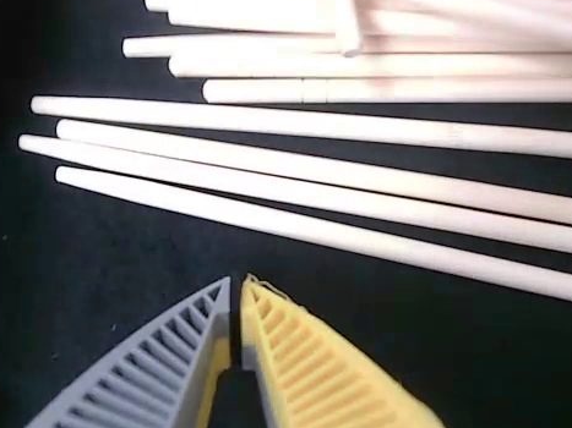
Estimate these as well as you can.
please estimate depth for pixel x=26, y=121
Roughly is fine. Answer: About 6 inches.
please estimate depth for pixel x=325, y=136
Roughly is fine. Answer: About 5 inches.
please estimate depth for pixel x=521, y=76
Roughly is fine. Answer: About 5 inches.
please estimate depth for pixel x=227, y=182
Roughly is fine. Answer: About 5 inches.
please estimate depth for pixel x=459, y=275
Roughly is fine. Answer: About 5 inches.
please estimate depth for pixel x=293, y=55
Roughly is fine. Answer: About 5 inches.
